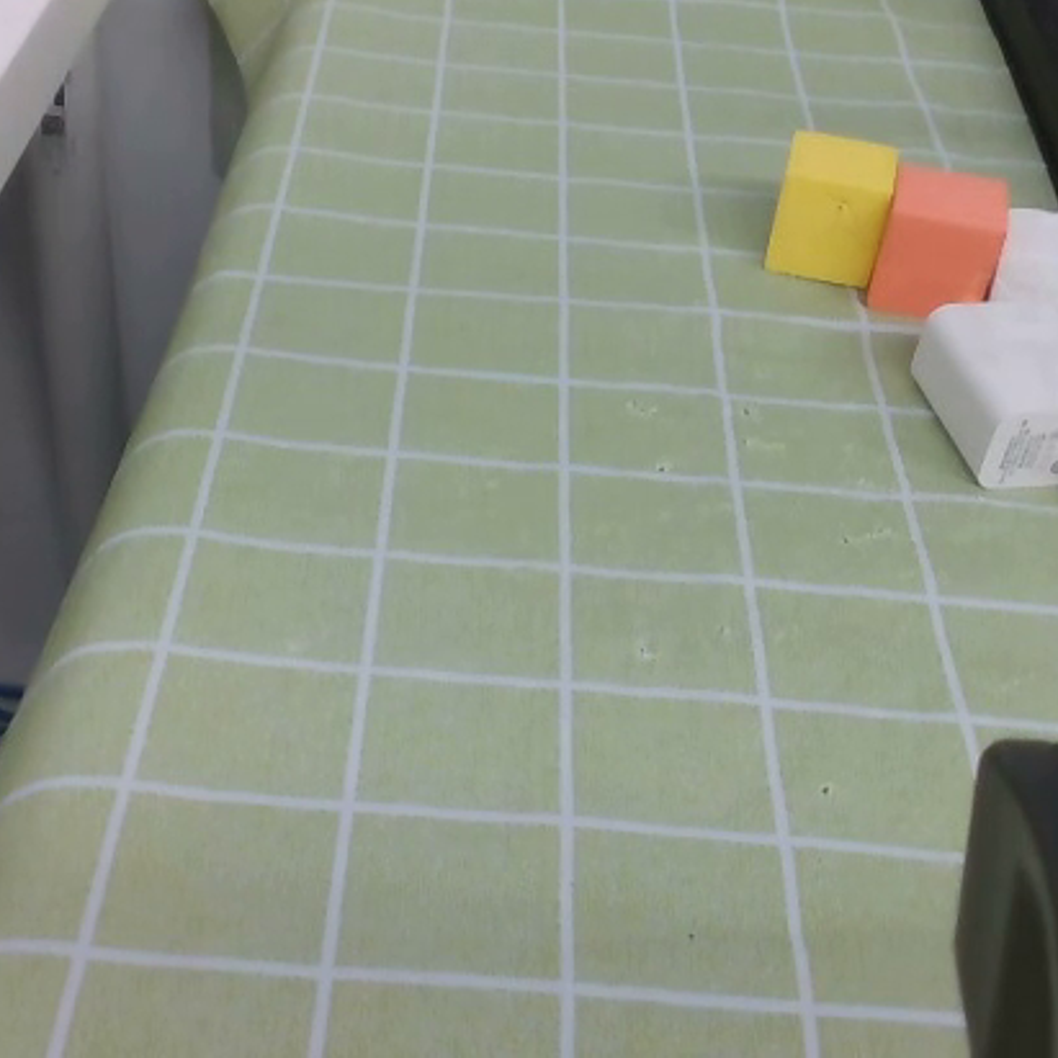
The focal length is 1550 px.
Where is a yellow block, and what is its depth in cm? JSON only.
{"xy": [832, 207], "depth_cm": 50.8}
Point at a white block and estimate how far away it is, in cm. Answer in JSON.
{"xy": [1056, 261], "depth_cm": 49.6}
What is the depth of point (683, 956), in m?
0.319
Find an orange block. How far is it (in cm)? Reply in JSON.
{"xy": [940, 238], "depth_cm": 49.4}
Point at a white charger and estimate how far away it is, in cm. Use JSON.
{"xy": [1025, 397], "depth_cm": 43.6}
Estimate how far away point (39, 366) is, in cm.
91.5
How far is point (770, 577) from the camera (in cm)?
40.9
